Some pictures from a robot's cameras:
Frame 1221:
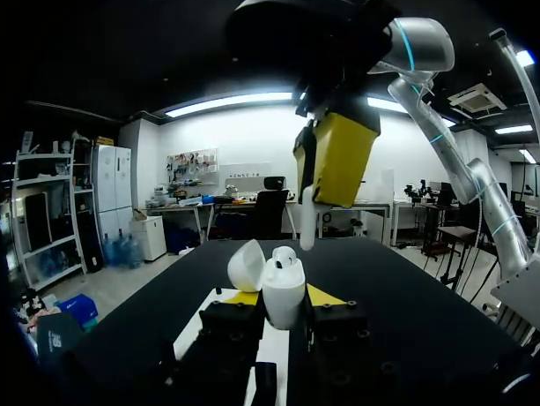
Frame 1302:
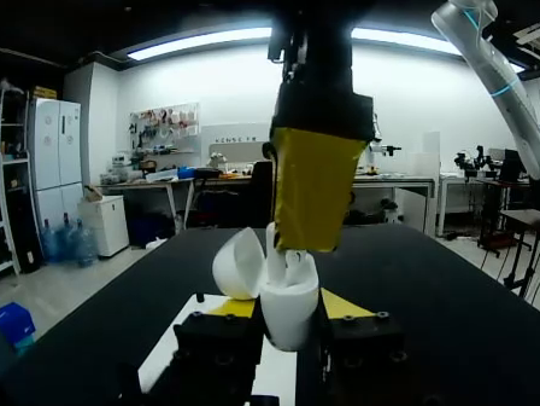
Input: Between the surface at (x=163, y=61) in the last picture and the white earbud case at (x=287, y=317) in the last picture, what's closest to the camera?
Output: the white earbud case at (x=287, y=317) in the last picture
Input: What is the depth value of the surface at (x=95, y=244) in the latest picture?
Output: roughly 2.233 metres
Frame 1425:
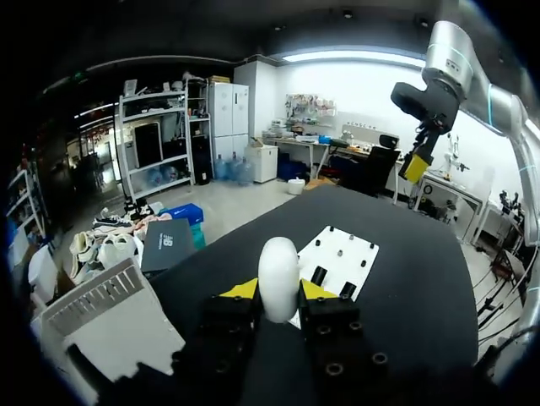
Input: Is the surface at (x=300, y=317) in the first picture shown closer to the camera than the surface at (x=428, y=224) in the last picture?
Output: yes
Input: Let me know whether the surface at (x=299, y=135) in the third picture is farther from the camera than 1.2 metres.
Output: yes
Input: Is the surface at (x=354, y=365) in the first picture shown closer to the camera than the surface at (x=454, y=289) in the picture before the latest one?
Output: yes
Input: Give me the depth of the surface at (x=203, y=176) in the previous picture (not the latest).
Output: roughly 2.639 metres
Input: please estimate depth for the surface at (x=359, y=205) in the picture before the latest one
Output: roughly 2.992 metres
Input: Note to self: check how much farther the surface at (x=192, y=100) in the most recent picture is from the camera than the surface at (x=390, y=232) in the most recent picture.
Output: roughly 2.021 metres
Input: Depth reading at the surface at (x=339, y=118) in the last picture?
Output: roughly 2.804 metres
